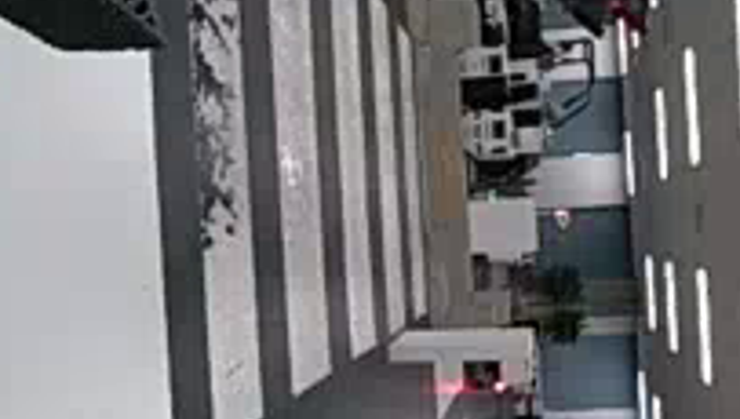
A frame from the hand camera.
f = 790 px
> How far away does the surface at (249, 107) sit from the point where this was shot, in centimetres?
The surface at (249, 107) sits about 296.7 cm away.
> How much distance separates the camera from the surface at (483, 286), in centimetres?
The camera is 953.4 cm from the surface at (483, 286).
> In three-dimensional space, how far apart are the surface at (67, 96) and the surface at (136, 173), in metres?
Around 0.098 m.
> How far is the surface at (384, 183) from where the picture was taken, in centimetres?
Approximately 518.8 cm.
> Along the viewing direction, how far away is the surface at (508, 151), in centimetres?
It's 932.9 cm away.
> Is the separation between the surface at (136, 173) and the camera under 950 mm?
Yes.
